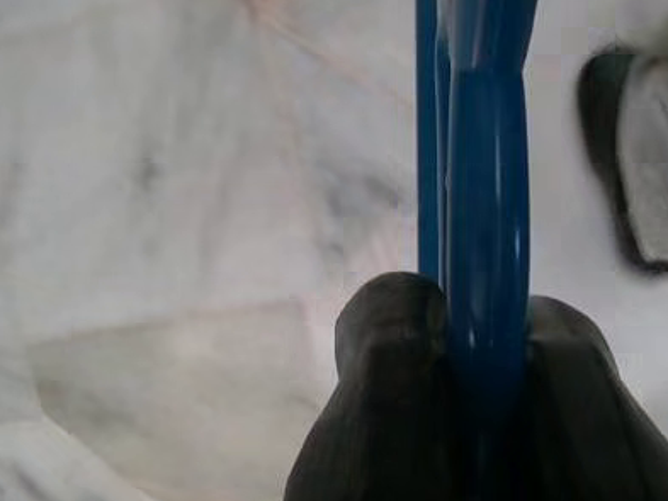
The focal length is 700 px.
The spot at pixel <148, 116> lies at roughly 71 cm from the camera.
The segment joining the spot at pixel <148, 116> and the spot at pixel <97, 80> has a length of 7 cm.
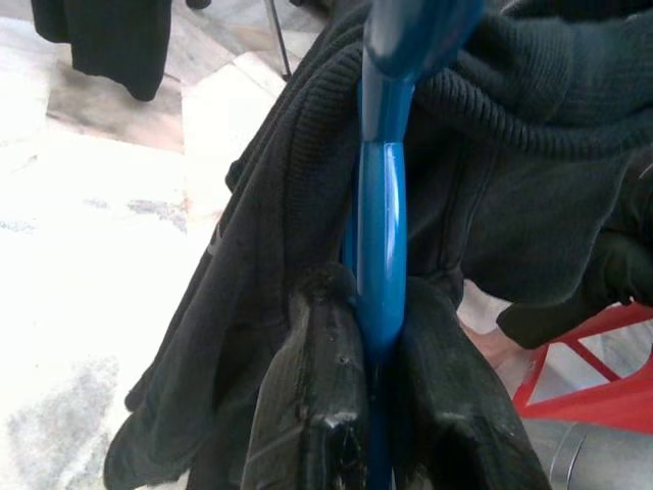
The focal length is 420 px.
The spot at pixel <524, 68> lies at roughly 7 cm from the camera.
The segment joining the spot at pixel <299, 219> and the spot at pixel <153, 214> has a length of 92 cm.
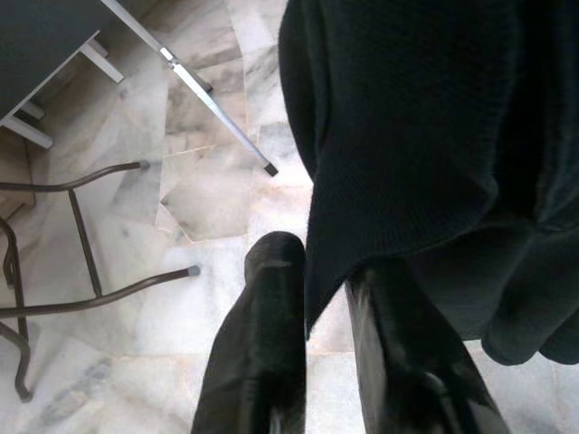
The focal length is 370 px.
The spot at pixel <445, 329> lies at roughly 6 cm from the camera.
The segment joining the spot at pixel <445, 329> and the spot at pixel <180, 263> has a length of 98 cm.
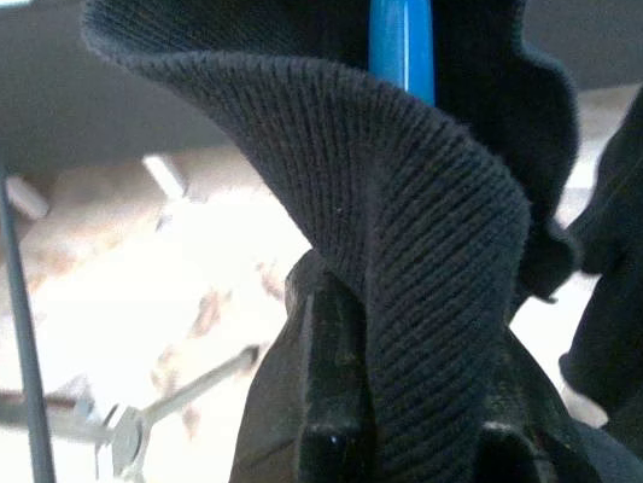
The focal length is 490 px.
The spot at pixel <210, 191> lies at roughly 117 cm from the camera.
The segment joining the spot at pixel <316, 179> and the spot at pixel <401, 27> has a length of 3 cm.
